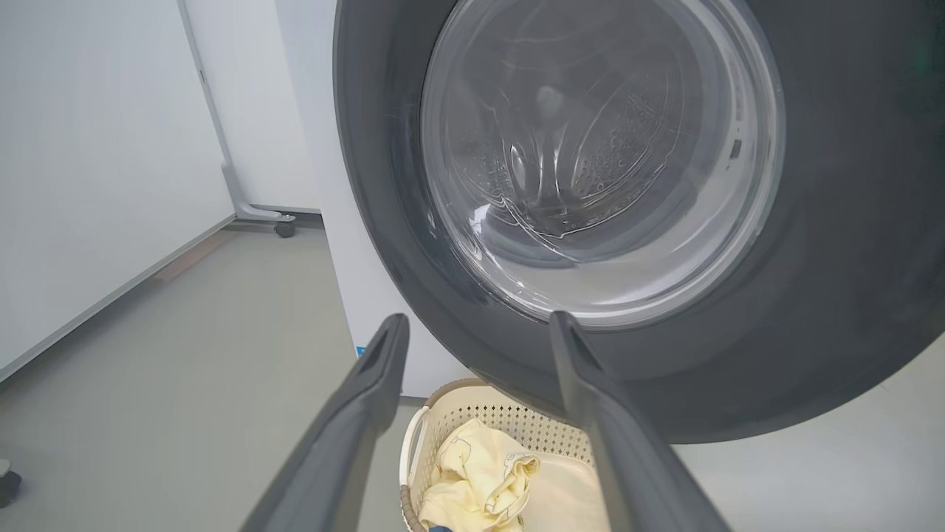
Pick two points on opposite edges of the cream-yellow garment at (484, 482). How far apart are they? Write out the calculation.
Physical size: about 12.8 cm
Edges: (433, 468), (528, 495)
Size in the image = sqrt((528 - 433)^2 + (495 - 468)^2) = 99 px
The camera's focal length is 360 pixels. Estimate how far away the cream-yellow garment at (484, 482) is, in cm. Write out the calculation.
Depth = focal length * physical size / size in the image = 360 * 12.8 / 99 = 46.5 cm
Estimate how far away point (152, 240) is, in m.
0.94
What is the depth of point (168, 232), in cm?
98.0
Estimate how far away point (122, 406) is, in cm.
65.3
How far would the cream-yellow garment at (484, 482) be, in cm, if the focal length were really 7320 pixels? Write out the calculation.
Depth = focal length * physical size / size in the image = 7320 * 12.8 / 99 = 946.4 cm
